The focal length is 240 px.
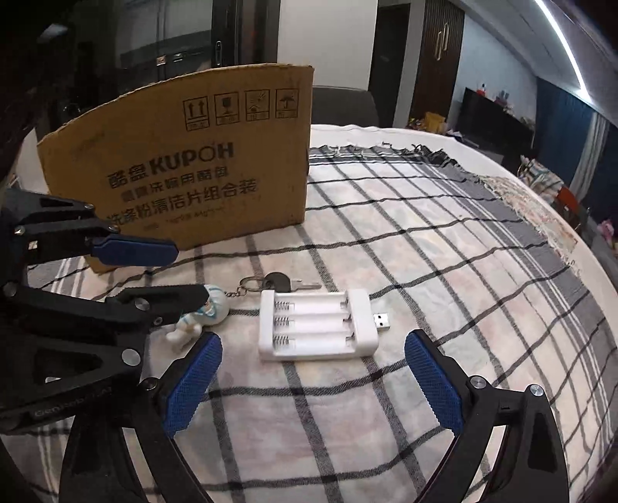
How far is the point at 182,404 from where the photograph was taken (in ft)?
0.22

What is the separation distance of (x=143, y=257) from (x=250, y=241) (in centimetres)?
11.1

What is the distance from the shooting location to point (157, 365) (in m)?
0.13

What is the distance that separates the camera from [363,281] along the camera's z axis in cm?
19.2

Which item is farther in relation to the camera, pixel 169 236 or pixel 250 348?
pixel 169 236

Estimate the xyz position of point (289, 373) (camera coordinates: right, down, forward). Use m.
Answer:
(-0.014, 0.066, 0.137)

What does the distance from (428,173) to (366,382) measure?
382 millimetres

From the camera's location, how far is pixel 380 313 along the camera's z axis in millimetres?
168

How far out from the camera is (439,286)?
7.57 inches

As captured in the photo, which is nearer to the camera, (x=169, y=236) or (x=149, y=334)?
(x=149, y=334)

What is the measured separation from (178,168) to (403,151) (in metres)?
0.45

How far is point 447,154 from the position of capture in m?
0.50

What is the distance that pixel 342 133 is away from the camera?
1.656 ft

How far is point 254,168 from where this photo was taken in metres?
0.17

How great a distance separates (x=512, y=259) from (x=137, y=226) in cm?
41.5

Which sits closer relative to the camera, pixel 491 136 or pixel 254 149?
pixel 254 149

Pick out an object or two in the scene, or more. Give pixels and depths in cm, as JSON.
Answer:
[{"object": "white battery charger", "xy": [319, 325], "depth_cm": 15.4}, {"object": "brown cardboard box", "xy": [182, 174], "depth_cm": 15.2}, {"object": "checked cloth", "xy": [444, 240], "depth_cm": 23.9}, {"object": "key", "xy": [288, 284], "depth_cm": 17.9}]

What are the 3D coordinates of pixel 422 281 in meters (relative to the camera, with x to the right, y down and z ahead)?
(0.098, 0.013, 0.195)
